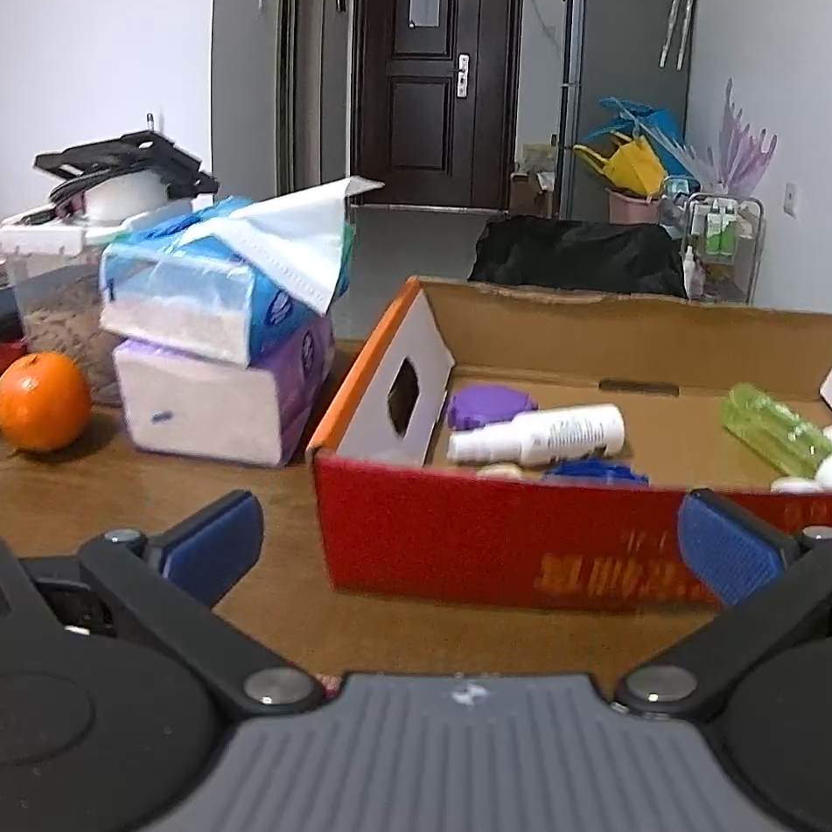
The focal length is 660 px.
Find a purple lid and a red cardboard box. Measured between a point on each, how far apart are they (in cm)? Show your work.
Purple lid: pixel (483, 405), depth ≈ 38.4 cm
Red cardboard box: pixel (410, 523), depth ≈ 23.9 cm
Difference in the image plane ≈ 4.2 cm
Depth difference = 38.4 − 23.9 = 14.5 cm
Total distance = √(difference in the image plane² + depth difference²) = √(4.2² + 14.5²) = 15.1 cm
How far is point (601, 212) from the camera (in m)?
2.79
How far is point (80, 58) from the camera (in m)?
2.24
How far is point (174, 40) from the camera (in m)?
2.23
